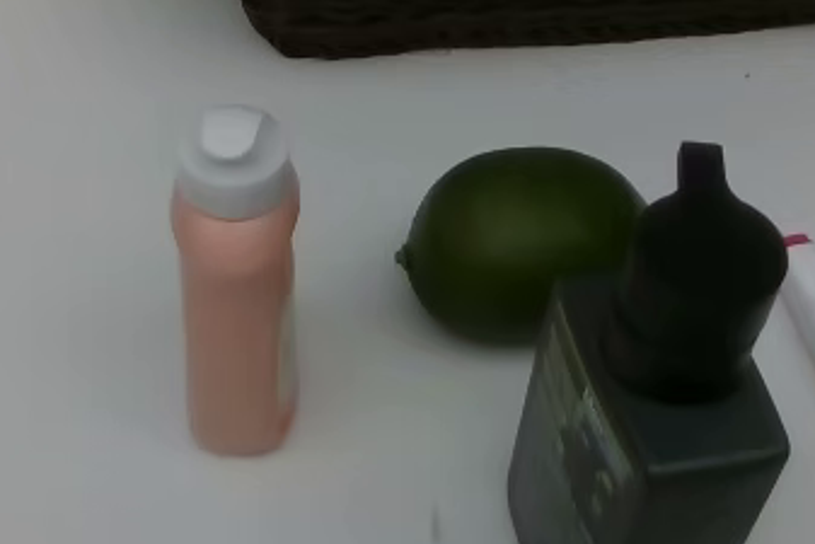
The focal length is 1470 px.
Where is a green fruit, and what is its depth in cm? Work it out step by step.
Location: (518, 221)
Edges: (429, 309), (599, 162)
Size in the image = sqrt((599 - 429)**2 + (309 - 162)**2) = 225 px
True size ~ 6.7 cm
Distance = focal length * true size / size in the image = 1470 * 6.7 / 225 = 43.8 cm
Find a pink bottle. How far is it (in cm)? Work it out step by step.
Location: (238, 189)
Edges: (182, 280), (291, 280)
Size in the image = 291 - 182 = 109 px
True size ~ 2.8 cm
Distance = focal length * true size / size in the image = 1470 * 2.8 / 109 = 37.8 cm
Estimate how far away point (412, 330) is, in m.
0.468
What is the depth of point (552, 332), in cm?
35.3
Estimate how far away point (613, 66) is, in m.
0.545
